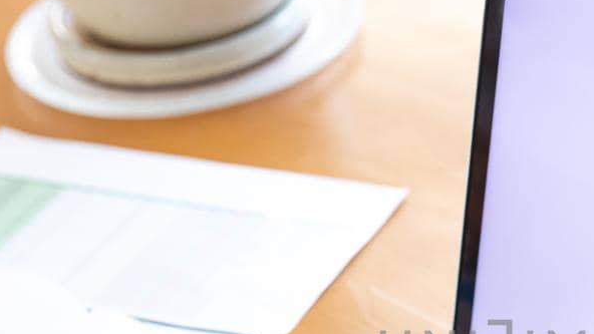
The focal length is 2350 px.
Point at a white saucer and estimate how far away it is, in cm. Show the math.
Position in the image: (202, 96)
Endpoints: (18, 83), (358, 28)
Size in pixels = √((358 - 18)² + (83 - 28)²) = 344 px
Real size ≈ 21.8 cm
Depth = focal length · real size / size in pixels = 2350 · 21.8 / 344 = 148.9 cm
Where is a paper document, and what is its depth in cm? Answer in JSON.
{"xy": [138, 234], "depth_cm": 134.0}
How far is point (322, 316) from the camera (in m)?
1.26
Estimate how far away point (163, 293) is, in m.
1.29
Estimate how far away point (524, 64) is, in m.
1.10
